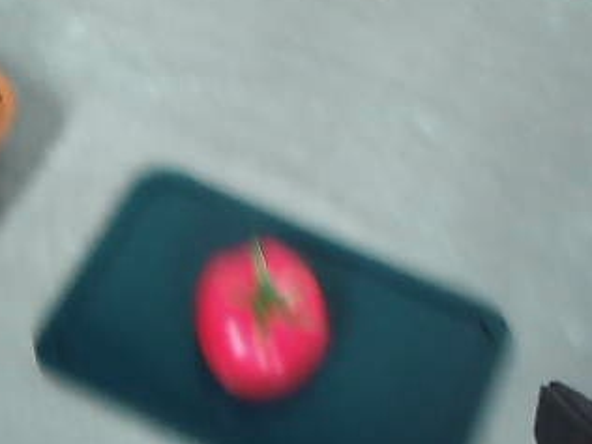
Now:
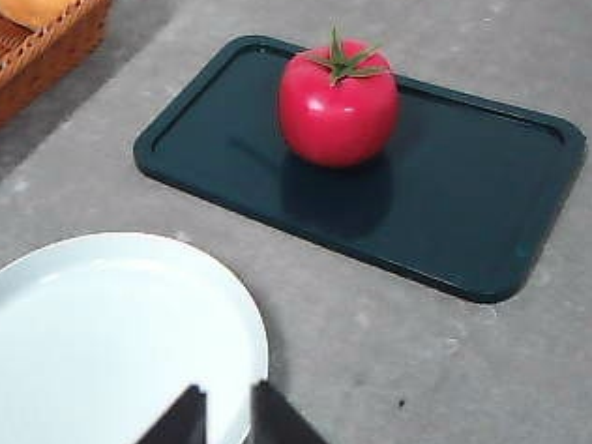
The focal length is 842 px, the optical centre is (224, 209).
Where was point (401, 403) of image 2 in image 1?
out of view
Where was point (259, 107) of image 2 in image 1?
[174, 281]
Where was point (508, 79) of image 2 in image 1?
[438, 239]
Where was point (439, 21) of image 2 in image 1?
[366, 146]
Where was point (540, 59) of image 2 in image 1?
[471, 209]
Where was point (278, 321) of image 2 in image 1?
out of view
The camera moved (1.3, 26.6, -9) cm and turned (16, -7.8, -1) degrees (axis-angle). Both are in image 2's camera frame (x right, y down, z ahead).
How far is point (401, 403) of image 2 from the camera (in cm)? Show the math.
In image 1: out of view, so can't triangulate
Depth ≈ 43.5 cm
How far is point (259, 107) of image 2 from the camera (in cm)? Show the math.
In image 1: (174, 281)
Lens distortion: small
With the camera's turn undone = (174, 281) rotated by (-16, 7.8, 1) degrees = (287, 531)
Parallax in y = 531 − 107 = 424 px
Pixels from centre = 531 − 209 = 322 px
Depth = (focal length × move down − pixels from centre × move ahead) / parallax = (842 × 26.6 − 322 × (-9)) / 424 = (22397.2 − (-2898)) / 424 = 25295.2 / 424 = 59.7 cm
